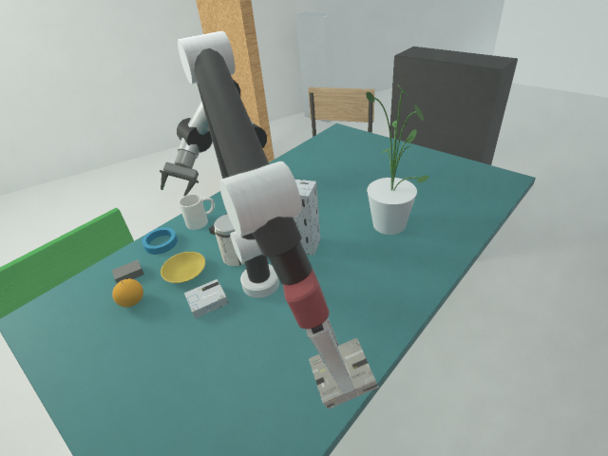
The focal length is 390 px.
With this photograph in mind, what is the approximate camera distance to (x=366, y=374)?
0.559 m

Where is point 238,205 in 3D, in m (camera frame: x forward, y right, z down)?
(0.445, -0.075, -0.026)

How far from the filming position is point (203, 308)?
3.087 ft

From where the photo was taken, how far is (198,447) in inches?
27.93

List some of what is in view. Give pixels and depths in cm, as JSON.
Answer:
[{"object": "block", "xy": [127, 272], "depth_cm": 106.1}, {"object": "box", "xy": [206, 298], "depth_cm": 95.8}]

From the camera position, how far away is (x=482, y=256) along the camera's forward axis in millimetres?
2339

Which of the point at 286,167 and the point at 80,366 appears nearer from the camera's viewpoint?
the point at 286,167

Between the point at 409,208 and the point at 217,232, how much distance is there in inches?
21.01

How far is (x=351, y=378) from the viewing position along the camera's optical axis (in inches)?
22.11

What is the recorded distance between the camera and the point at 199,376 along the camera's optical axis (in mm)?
823

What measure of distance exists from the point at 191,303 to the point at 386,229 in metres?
0.573

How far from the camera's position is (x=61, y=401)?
80.4 centimetres

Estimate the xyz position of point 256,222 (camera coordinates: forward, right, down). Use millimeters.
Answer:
(464, -57, -6)

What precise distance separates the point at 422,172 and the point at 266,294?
2.484ft

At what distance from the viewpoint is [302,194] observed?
971 mm

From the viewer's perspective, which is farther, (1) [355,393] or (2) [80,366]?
(2) [80,366]

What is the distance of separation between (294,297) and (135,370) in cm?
56.5

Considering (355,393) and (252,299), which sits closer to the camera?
(355,393)
